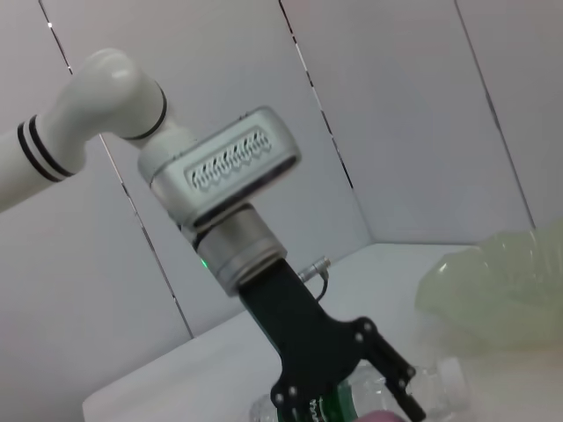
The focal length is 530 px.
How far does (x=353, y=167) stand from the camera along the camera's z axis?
1.039m

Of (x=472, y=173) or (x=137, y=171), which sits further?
(x=137, y=171)

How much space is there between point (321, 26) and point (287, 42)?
96 millimetres

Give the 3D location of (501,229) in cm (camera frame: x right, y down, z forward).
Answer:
(30.6, 2.5, 76.6)

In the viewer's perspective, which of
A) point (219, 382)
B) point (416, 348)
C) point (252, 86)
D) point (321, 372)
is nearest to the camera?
point (321, 372)

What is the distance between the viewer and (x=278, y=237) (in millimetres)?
1020

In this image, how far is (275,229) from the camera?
3.337 ft

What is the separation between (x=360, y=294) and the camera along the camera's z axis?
817mm

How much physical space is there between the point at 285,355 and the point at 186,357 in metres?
0.513

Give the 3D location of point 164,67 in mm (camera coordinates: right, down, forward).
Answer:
(-215, -253, 933)

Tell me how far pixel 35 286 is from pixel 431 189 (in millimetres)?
657

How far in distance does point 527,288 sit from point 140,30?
0.728 meters

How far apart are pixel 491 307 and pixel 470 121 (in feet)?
0.944

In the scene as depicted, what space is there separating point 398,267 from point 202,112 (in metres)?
0.440

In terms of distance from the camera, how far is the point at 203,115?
96.1 cm

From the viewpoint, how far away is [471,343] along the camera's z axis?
0.539 meters

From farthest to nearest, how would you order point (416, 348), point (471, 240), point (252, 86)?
point (252, 86), point (471, 240), point (416, 348)

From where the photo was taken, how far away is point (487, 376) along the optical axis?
0.470 metres

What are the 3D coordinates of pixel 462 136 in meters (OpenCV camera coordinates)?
(0.248, -0.107, 0.759)

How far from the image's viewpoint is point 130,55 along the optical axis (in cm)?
91.4

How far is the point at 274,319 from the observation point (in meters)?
0.399

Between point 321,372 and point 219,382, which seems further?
point 219,382

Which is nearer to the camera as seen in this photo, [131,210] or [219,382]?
[219,382]
